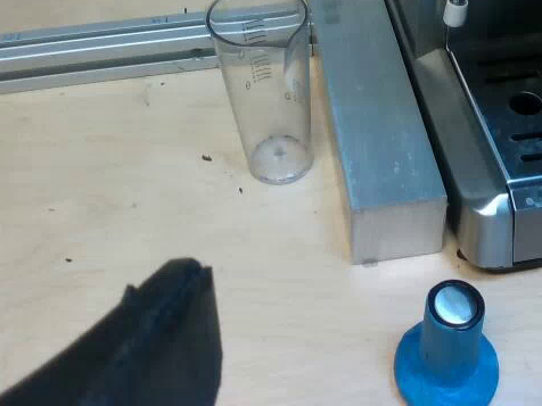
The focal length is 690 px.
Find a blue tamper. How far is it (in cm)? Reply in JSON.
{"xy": [446, 365], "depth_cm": 30.6}
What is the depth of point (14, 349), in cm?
34.9
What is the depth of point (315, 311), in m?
0.36
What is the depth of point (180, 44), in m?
0.47
